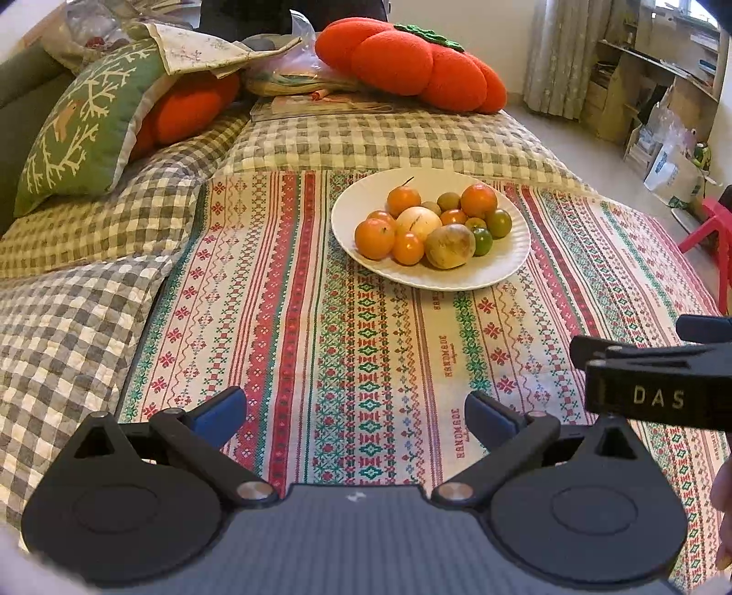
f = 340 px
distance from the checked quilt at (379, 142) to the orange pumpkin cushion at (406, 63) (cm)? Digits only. 15.5
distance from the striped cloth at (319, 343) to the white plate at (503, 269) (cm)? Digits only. 18.5
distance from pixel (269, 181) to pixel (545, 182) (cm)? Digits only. 40.8
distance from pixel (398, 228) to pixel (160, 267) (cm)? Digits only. 26.1
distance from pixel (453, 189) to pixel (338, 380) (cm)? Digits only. 27.5
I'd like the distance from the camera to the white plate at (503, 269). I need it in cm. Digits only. 30.0
